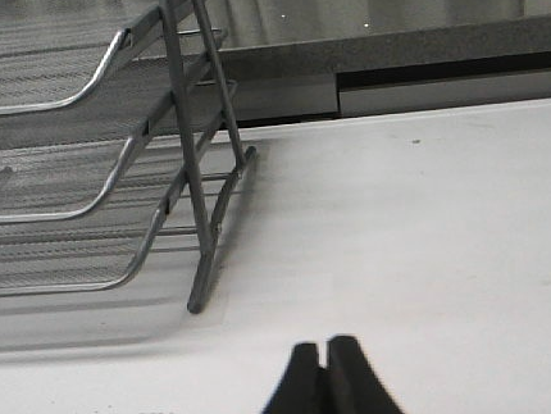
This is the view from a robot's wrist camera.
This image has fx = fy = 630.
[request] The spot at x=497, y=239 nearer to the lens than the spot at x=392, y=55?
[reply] Yes
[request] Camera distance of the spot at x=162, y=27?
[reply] 44.7cm
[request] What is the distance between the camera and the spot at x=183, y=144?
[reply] 46.6cm
